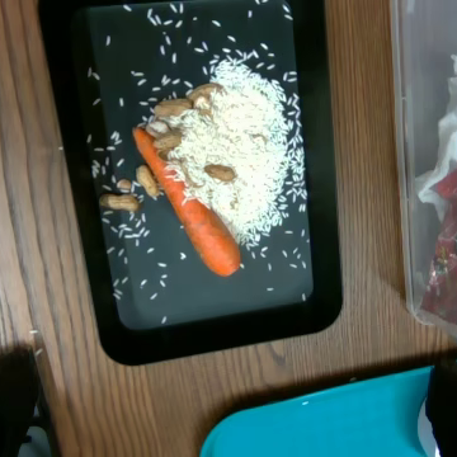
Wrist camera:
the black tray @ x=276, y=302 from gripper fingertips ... 10.4 inches.
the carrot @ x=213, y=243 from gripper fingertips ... 8.6 inches.
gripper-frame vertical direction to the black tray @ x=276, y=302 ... Down.
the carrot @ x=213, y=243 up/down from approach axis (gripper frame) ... Down by 2.9 inches.
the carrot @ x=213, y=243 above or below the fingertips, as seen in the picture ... Above.
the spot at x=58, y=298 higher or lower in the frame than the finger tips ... Higher.
